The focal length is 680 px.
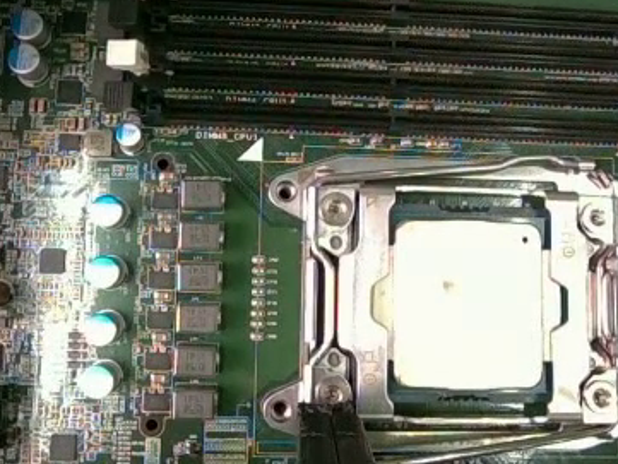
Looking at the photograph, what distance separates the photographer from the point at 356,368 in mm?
173

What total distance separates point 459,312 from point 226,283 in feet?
0.20

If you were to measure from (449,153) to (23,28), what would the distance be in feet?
0.38

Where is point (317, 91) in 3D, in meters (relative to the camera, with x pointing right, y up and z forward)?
(0.002, 0.038, 0.182)

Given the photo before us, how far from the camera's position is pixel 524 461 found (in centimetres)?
18.1

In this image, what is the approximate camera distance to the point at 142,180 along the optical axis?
17.7 cm

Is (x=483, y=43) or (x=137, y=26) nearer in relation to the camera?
(x=137, y=26)

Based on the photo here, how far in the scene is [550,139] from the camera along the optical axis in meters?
0.19

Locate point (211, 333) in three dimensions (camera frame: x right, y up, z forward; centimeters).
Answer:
(-2.5, -2.6, 17.5)

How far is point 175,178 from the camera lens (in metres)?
0.18

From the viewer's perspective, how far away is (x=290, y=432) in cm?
17.3

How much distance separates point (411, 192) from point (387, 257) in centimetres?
1.9

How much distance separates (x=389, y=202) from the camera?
17.6cm

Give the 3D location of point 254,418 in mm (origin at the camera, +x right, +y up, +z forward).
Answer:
(-14, -48, 176)

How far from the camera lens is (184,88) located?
0.585ft

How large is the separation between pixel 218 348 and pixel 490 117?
9.5 cm

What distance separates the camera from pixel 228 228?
17.9 cm

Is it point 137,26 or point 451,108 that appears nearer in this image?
point 137,26

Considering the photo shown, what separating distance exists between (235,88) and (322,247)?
4.8 cm

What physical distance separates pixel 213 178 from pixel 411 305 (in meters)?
0.06
